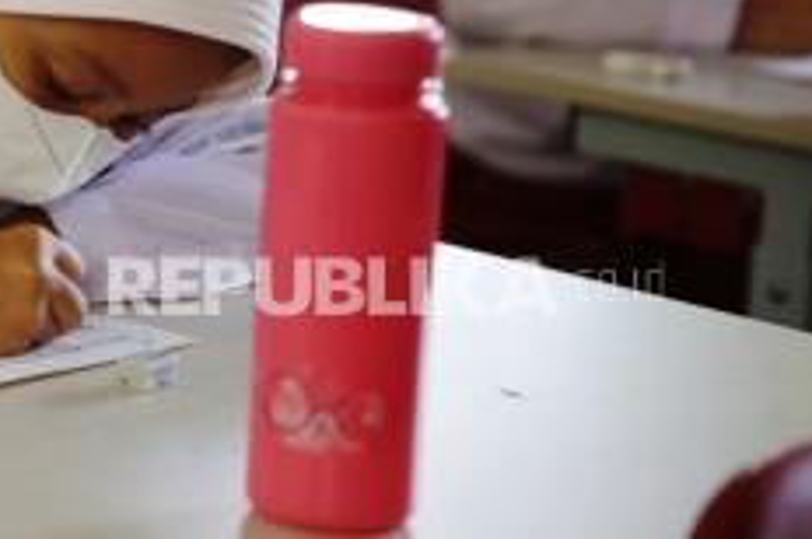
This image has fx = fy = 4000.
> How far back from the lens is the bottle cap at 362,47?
161.2 cm.
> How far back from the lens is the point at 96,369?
186.9 cm.
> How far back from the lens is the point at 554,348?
195.6 cm.
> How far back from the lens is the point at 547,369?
191.9 cm.
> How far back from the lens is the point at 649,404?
186.9 cm.
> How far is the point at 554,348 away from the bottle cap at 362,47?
39.5 cm.
